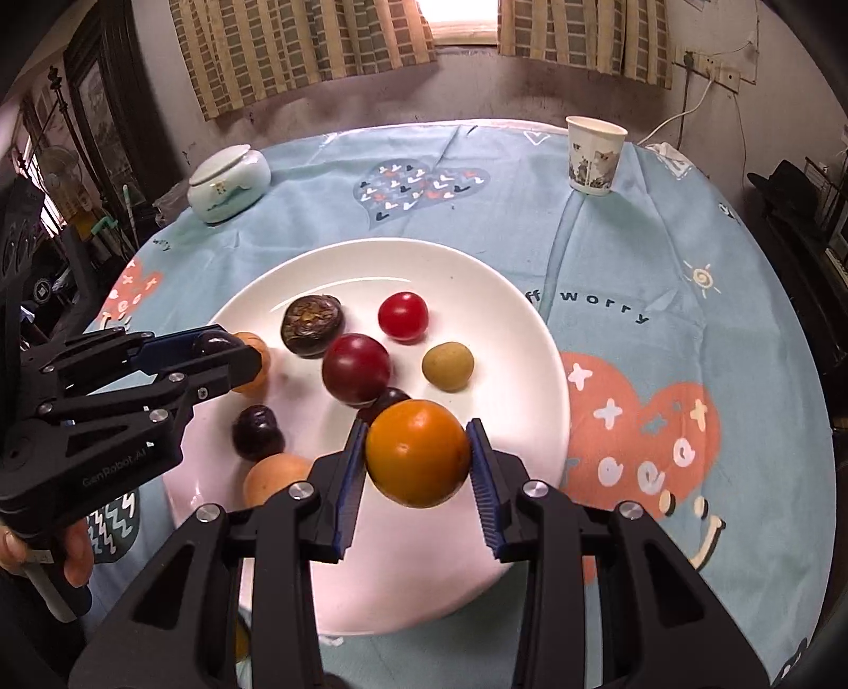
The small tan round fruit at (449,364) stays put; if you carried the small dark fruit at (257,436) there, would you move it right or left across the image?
Right
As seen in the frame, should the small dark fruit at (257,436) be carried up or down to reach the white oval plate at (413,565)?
Down
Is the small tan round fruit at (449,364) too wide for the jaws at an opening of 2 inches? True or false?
False
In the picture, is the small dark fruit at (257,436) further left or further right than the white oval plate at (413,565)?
Left
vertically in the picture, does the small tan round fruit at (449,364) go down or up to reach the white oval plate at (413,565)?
Down
